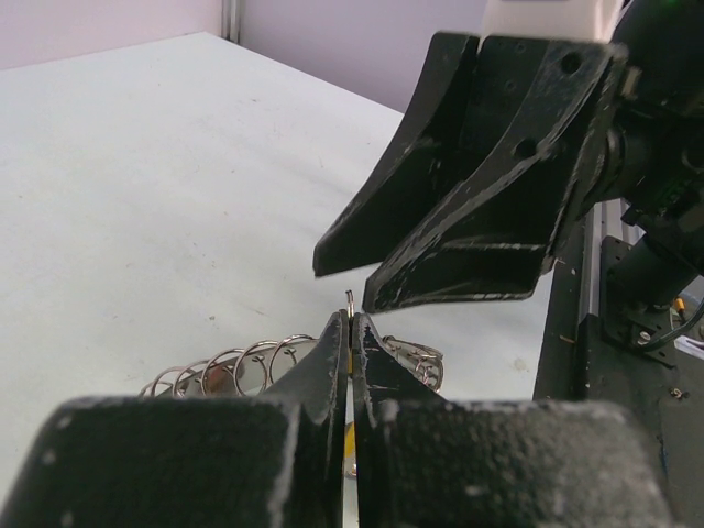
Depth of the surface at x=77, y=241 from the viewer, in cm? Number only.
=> 35.9
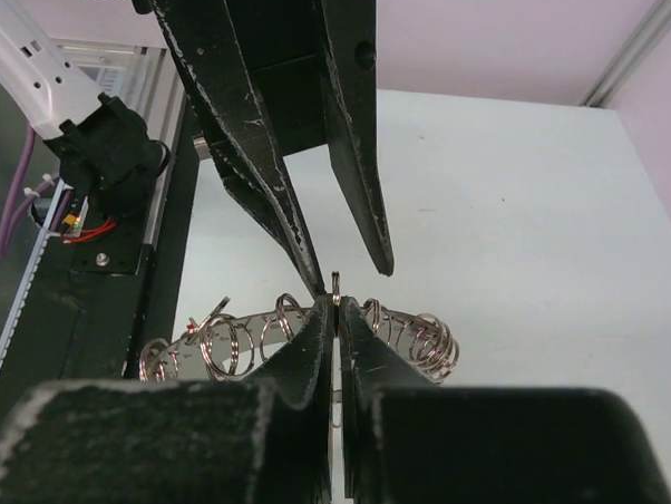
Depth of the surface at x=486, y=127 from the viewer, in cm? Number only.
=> 69.9
